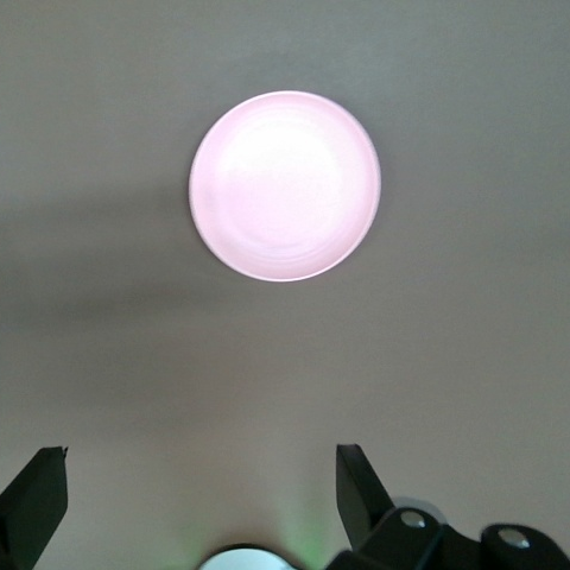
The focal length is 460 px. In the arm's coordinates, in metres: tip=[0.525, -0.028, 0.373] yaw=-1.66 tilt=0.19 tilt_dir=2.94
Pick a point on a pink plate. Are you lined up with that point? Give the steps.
Pink plate: at (285, 175)
Where the gripper would land: (225, 242)
Offset right in the picture ≈ 0.066 m
Offset up in the picture ≈ 0.070 m
Picture right, in the arm's axes = (cos(yaw), sin(yaw)) = (cos(-1.66), sin(-1.66)) = (-0.089, -0.996)
Picture up, in the arm's axes = (-sin(yaw), cos(yaw)) = (0.996, -0.089)
Move = offset right * picture right + offset up * picture up = 0.066 * (-0.089, -0.996) + 0.070 * (0.996, -0.089) = (0.064, -0.072) m
Target = tip + move = (0.525, -0.028) + (0.064, -0.072) = (0.589, -0.100) m
Distance to move = sqrt(0.064^2 + (-0.072)^2) = 0.096 m
Lined up (within 0.02 m)? 0.096 >= 0.02, so no
